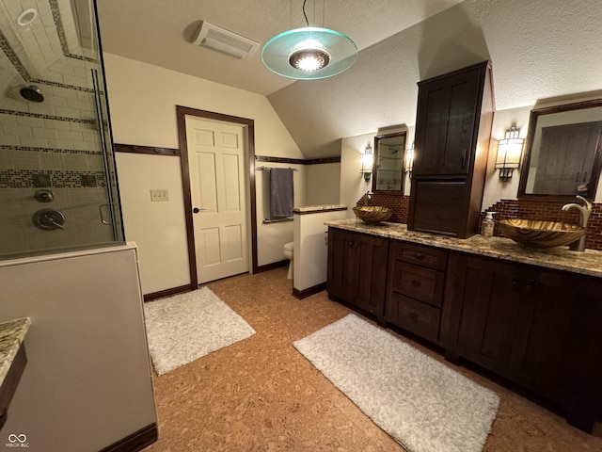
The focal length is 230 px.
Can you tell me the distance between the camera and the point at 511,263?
1.44 m

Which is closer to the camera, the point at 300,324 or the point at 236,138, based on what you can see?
the point at 300,324

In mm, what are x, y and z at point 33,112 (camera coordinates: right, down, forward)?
(-1369, -580, 1201)

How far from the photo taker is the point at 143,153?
2375 mm

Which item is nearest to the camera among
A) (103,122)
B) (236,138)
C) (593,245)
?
(103,122)

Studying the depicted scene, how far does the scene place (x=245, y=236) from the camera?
133 inches

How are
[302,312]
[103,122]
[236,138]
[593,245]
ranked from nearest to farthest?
[103,122]
[593,245]
[302,312]
[236,138]

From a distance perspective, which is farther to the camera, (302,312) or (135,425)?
(302,312)

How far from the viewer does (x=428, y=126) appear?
1.89 m

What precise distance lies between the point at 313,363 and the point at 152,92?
9.58ft

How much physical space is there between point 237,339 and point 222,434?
771mm

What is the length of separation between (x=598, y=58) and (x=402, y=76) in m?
1.13

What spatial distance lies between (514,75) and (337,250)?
1903mm

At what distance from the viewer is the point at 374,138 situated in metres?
2.74

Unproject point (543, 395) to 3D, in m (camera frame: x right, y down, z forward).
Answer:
(1.42, 0.99, 1.38)

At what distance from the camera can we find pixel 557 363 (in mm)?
1320

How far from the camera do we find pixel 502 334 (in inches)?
58.9

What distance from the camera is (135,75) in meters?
2.27

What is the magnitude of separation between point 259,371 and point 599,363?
192 centimetres

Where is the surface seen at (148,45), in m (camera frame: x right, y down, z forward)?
(-1.31, -1.54, 2.01)

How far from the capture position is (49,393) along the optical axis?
0.98m

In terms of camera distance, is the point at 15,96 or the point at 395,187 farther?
the point at 395,187

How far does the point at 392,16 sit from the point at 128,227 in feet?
9.44
